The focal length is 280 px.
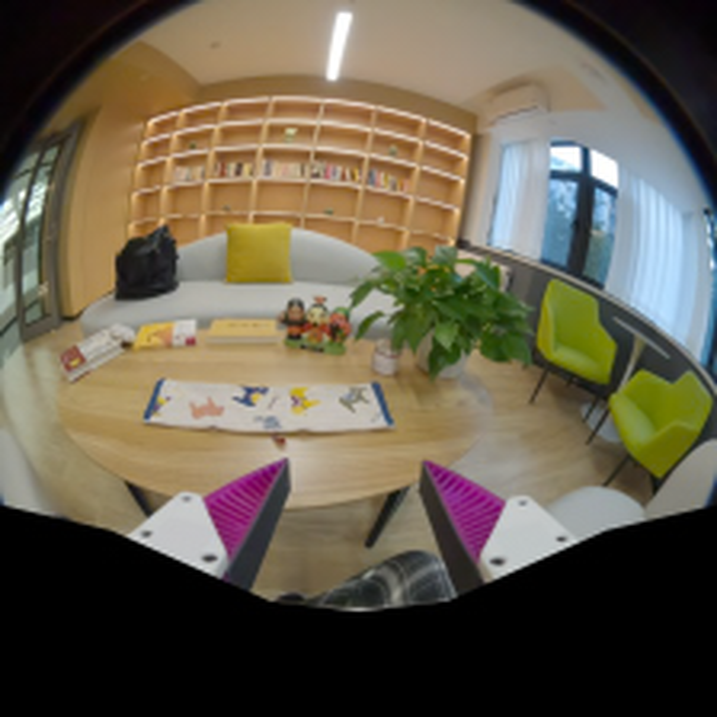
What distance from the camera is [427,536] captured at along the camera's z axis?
2.582ft

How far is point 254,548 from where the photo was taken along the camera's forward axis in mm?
81

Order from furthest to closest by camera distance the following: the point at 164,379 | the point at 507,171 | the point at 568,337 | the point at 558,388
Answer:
the point at 507,171
the point at 558,388
the point at 568,337
the point at 164,379

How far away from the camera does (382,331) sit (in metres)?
1.14

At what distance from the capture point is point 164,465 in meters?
0.34

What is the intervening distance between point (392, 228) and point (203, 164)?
2.39 m

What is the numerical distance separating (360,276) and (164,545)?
71.03 inches

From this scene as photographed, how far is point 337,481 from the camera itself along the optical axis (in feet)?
1.30

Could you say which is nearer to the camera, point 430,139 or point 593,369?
point 593,369

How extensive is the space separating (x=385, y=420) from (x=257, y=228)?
55.00 inches

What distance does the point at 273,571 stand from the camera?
23.77 inches

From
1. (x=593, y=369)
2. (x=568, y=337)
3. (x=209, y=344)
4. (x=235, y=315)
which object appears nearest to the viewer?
(x=209, y=344)

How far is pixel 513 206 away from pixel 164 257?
10.546 ft

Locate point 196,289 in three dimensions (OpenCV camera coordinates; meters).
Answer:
(-0.856, -0.358, 1.272)

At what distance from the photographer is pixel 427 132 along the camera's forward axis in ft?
7.80

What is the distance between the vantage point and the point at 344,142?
2369 millimetres

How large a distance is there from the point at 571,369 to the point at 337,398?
5.119 feet

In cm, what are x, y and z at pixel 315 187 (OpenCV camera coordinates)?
(-47.3, -184.3, 260.8)

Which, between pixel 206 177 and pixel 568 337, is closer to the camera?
pixel 568 337

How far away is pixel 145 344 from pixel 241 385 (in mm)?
351

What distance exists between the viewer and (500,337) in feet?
1.82

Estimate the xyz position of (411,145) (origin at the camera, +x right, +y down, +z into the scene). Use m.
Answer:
(0.592, -2.396, 2.447)

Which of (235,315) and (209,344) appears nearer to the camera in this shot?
(209,344)
